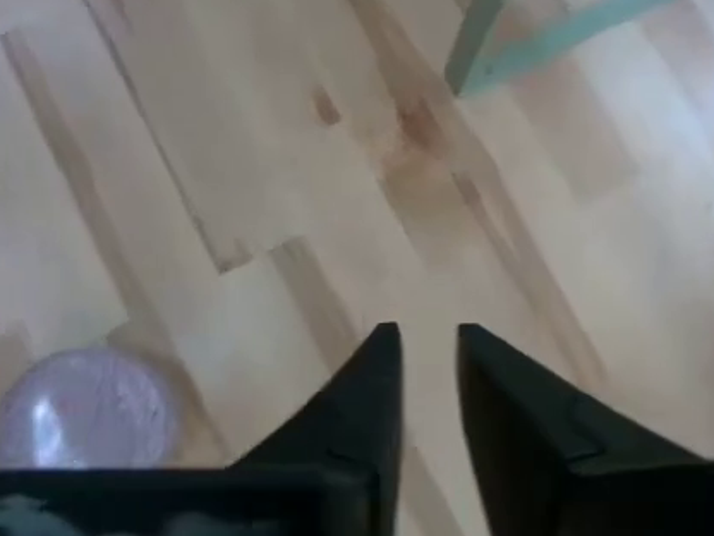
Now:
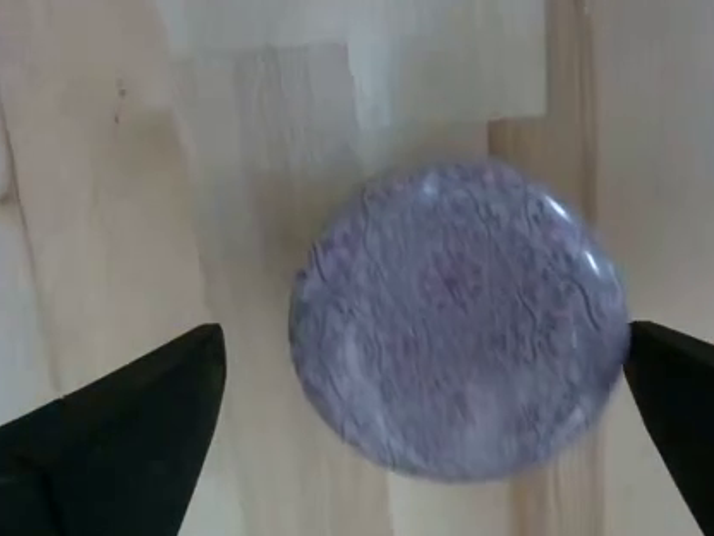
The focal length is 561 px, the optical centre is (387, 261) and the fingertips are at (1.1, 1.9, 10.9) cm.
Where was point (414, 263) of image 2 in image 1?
[44, 399]
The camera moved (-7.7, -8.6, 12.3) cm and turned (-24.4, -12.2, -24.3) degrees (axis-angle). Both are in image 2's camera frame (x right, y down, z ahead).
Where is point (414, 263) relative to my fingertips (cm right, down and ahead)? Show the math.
Match in image 1: (44, 399)
Lens distortion: small
With the camera's turn undone = (44, 399) rotated by (24.4, 12.2, 24.3) degrees = (205, 40)
Shift in y = 40 − 263 = -223 px
Pixels from centre = 40 − 261 = -221 px
Depth = (focal length × move down − pixels from centre × move ahead) / shift = (561 × (-8.6) − (-221) × 12.3) / (-223) = (-4824.6 − (-2718.3)) / (-223) = -2106.3 / (-223) = 9.4 cm
Right of the camera = (x − centre x) × depth / focal length = (414 − 387) × 9.4 / 561 = 0.5 cm
Down from the camera = (y − centre y) × depth / focal length = (263 − 261) × 9.4 / 561 = 0.0 cm
Offset = (right, down, depth) − fingertips = (0.5, 0.0, 9.4) − (1.1, 1.9, 10.9) = (-0.6, -1.9, -1.5) cm
Is that point where the fingertips would close? no
